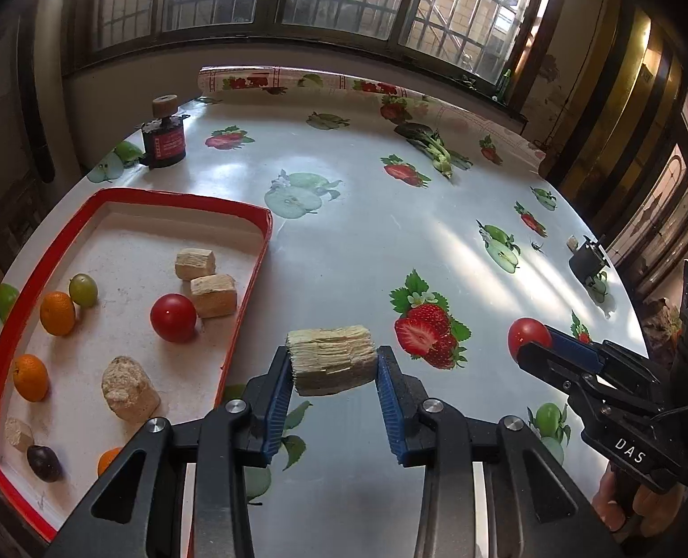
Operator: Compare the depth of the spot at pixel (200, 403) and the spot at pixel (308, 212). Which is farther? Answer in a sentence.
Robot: The spot at pixel (308, 212) is deeper.
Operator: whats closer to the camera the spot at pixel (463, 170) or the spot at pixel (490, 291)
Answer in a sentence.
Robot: The spot at pixel (490, 291) is nearer the lens.
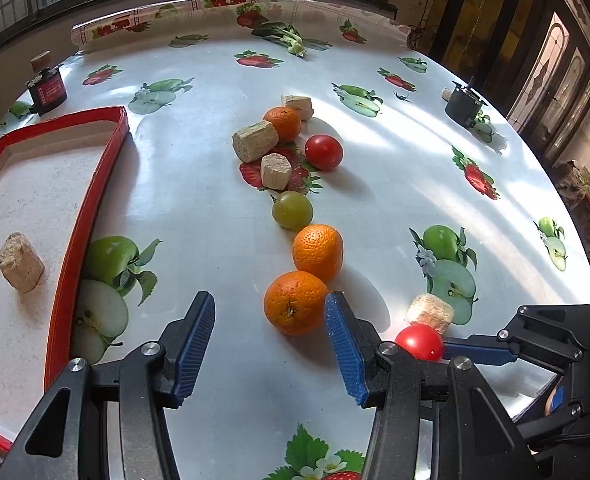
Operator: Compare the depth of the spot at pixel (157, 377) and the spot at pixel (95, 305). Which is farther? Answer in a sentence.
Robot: The spot at pixel (95, 305) is deeper.
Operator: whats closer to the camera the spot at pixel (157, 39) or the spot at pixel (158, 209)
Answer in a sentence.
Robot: The spot at pixel (158, 209) is nearer the lens.
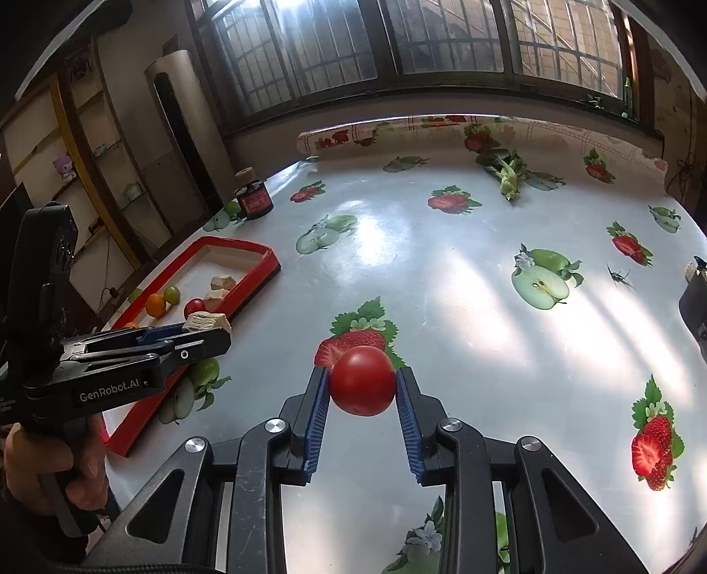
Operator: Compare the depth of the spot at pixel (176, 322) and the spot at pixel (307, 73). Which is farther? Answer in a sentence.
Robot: The spot at pixel (307, 73) is deeper.
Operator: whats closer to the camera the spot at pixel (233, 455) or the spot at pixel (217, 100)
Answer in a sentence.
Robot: The spot at pixel (233, 455) is nearer the lens.
